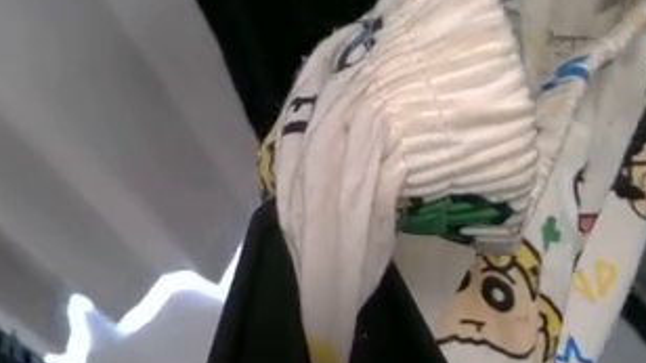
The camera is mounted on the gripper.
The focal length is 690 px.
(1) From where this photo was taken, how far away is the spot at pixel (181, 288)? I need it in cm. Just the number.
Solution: 134
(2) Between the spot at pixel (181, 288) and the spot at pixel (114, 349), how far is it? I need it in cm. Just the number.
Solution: 18
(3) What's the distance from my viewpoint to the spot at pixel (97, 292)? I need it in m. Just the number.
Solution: 1.35
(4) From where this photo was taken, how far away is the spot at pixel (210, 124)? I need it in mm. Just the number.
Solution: 1218
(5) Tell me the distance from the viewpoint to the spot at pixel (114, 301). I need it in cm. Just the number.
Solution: 136
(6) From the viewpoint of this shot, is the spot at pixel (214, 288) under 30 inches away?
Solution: No.
